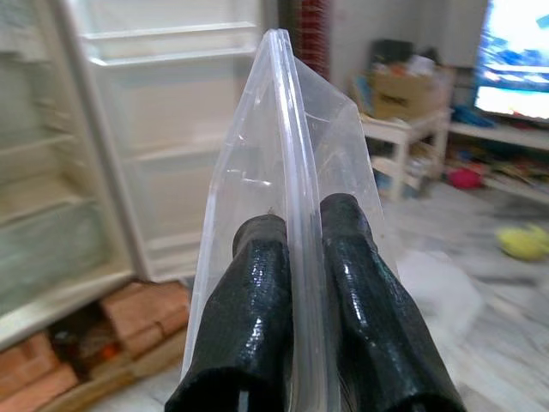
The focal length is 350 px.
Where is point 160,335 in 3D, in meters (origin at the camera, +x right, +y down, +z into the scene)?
(-0.314, 0.367, 0.971)

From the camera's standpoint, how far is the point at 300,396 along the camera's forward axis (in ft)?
0.22

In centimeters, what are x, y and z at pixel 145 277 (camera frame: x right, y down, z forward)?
(-35.9, 20.9, 97.8)

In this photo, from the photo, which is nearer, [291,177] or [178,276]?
[291,177]

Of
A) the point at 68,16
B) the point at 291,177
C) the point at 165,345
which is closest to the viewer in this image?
the point at 291,177

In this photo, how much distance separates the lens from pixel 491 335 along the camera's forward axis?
102.6 centimetres

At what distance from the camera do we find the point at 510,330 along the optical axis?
3.404ft

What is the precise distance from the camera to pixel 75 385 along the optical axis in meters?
0.91

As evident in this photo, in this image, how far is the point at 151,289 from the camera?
1.00 meters

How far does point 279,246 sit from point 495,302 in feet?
4.31

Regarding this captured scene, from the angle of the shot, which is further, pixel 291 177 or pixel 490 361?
pixel 490 361

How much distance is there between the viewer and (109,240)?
1003 mm

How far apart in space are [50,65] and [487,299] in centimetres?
143.0

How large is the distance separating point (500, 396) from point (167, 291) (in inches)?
35.76

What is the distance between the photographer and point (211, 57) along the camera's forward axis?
756mm

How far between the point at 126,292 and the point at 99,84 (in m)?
0.57

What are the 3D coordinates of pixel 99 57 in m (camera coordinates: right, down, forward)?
(-0.351, -0.292, 0.702)

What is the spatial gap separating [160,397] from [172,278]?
30.8 centimetres

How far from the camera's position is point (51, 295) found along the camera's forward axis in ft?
3.09

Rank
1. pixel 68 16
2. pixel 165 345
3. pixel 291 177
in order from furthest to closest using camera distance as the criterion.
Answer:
pixel 165 345 → pixel 68 16 → pixel 291 177

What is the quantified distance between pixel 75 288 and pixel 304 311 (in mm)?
1069

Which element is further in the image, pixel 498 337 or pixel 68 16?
pixel 498 337

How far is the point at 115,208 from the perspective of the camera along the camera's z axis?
88.3 cm
